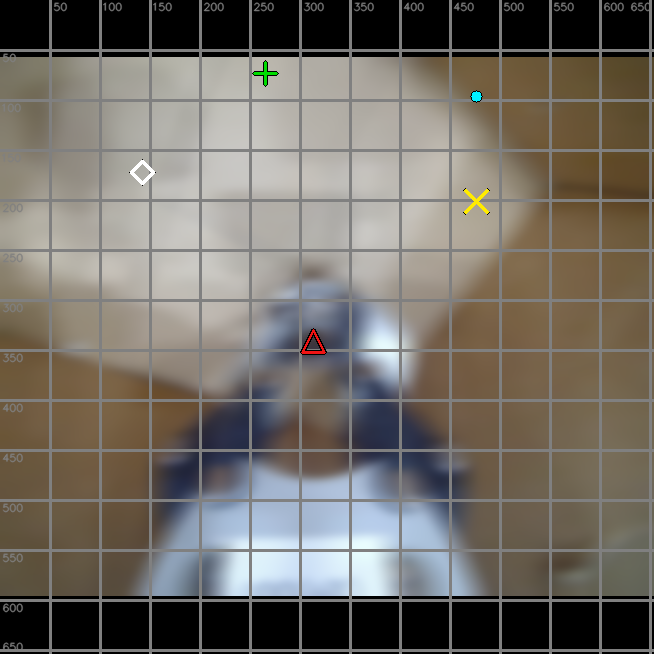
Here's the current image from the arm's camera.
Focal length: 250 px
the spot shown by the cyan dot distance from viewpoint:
10.0 cm
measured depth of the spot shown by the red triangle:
12.9 cm
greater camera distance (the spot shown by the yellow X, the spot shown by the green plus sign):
The spot shown by the yellow X
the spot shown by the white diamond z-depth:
10.6 cm
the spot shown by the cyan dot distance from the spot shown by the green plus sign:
9.4 cm
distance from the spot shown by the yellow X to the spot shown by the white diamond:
17.1 cm
